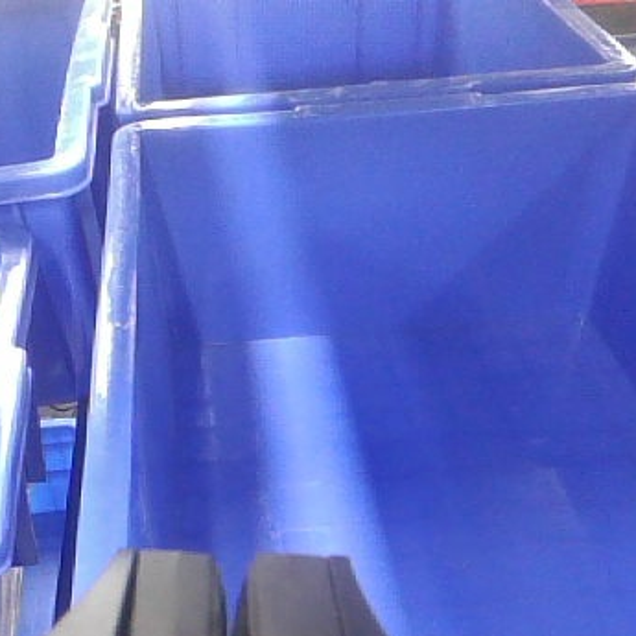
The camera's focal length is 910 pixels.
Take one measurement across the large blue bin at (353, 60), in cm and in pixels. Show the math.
Actual size: about 34.9 cm
Endpoints: (120, 60), (635, 60)
Apparent size = 635 - 120 = 515 px
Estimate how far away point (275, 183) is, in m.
0.596
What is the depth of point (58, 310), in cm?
52.0
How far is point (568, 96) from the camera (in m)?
0.574
